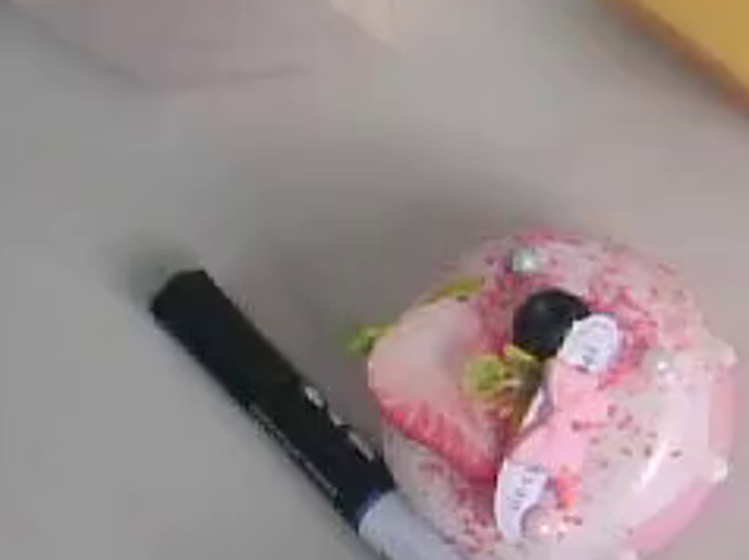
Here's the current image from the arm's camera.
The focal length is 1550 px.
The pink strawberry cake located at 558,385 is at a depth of 28.7 cm.
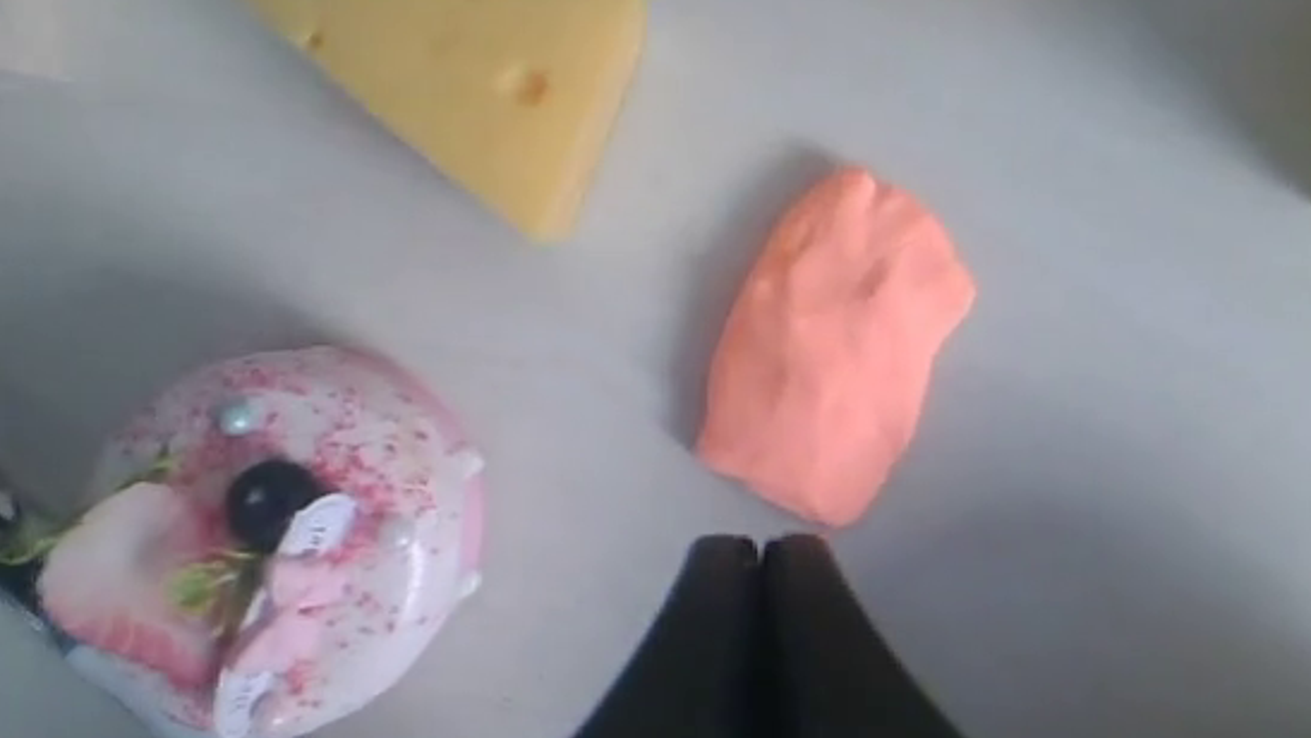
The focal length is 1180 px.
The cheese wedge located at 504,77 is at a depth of 22.5 cm.
